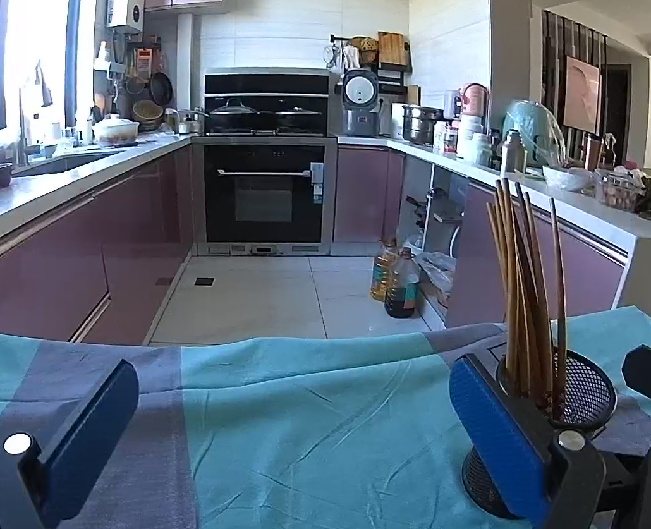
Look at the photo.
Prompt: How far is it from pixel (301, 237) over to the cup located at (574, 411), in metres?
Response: 2.29 metres.

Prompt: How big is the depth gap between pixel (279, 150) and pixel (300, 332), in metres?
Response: 0.53 metres.

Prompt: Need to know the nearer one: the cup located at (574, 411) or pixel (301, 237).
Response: The cup located at (574, 411).

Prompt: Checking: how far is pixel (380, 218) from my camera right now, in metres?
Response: 2.48 metres.

